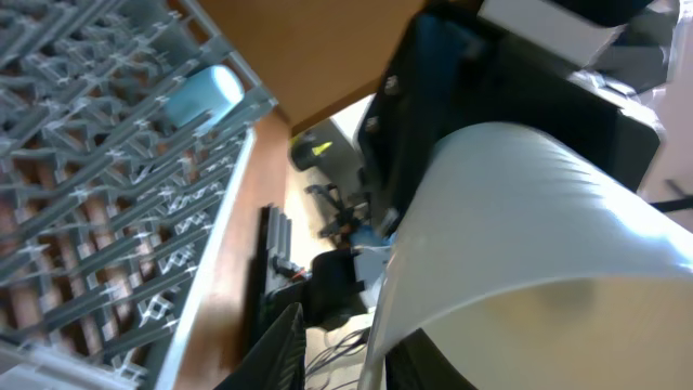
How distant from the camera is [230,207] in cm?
50.1

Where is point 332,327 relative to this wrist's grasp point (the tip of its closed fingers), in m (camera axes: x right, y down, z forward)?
(-0.018, 0.138, 0.361)

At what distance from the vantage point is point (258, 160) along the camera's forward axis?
676 millimetres

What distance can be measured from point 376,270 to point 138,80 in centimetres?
40.0

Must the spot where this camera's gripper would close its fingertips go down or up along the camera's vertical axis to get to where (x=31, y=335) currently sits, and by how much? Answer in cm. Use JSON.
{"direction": "down", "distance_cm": 7.1}

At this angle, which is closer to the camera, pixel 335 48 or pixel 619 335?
pixel 619 335

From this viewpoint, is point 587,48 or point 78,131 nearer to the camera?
point 587,48

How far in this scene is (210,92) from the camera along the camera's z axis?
46.1 centimetres

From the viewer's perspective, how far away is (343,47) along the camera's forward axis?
30.93 inches

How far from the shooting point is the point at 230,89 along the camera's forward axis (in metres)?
0.48

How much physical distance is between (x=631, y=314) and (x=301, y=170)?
3090 mm

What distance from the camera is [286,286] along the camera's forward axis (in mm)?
517

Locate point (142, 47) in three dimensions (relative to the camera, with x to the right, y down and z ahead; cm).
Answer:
(-28.9, -20.9, 49.1)

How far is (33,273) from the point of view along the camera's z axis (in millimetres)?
284

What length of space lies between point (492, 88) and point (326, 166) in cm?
327.6

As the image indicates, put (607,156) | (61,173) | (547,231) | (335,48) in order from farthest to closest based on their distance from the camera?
1. (335,48)
2. (61,173)
3. (607,156)
4. (547,231)

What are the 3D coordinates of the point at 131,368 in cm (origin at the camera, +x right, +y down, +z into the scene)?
(-19.1, 15.3, 30.8)

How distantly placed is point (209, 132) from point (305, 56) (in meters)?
0.35

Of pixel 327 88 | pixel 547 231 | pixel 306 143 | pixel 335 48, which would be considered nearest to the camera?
pixel 547 231

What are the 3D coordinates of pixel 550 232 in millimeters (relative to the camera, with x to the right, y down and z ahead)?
(38, 7, 65)

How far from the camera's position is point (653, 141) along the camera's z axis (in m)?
0.13

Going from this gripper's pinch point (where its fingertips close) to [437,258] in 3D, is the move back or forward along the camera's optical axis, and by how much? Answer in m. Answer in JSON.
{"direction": "back", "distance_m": 0.024}

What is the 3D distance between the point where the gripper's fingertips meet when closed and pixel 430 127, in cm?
6.6

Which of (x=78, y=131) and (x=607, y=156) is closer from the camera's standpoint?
(x=607, y=156)

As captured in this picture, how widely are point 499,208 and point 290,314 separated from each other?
5.4 centimetres

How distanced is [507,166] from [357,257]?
36.0cm

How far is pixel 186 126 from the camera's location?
0.46m
